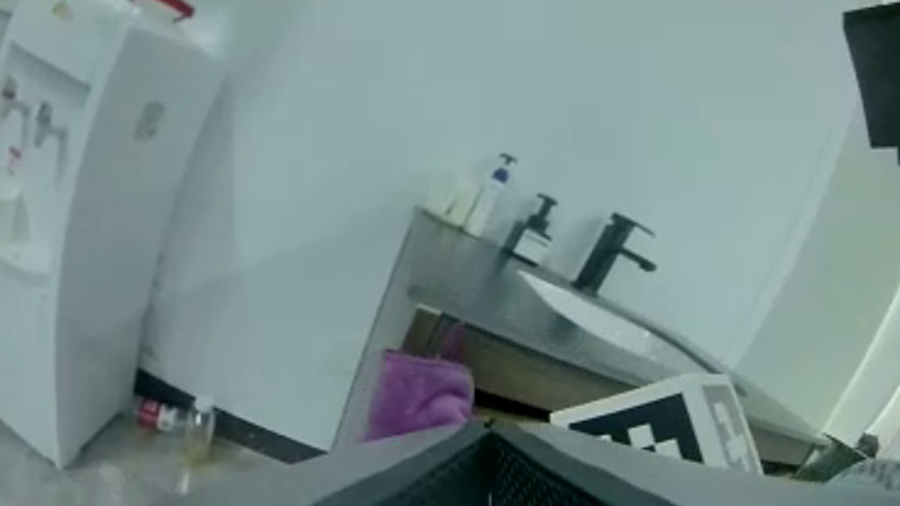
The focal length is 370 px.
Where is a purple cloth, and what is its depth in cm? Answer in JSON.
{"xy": [419, 392], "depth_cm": 23.6}
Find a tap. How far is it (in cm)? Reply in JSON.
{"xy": [615, 238], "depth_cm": 76.6}
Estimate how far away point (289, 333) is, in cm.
76.0
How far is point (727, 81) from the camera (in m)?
0.80
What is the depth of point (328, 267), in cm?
74.5
